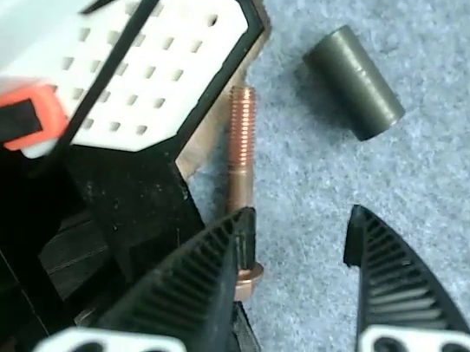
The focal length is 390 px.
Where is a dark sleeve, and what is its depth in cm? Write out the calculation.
Pixel: (355, 83)
Edges: (323, 38), (385, 130)
Apparent size = √((385 - 323)² + (130 - 38)²) = 111 px
Actual size ≈ 3.4 cm
Distance from the camera = focal length · actual size / apparent size = 390 · 3.4 / 111 = 11.9 cm
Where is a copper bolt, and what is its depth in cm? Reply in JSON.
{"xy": [240, 145], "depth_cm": 13.5}
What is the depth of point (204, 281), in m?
0.094
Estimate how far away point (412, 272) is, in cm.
9.5
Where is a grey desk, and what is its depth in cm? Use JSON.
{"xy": [460, 32], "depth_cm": 12.8}
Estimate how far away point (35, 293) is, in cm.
16.0
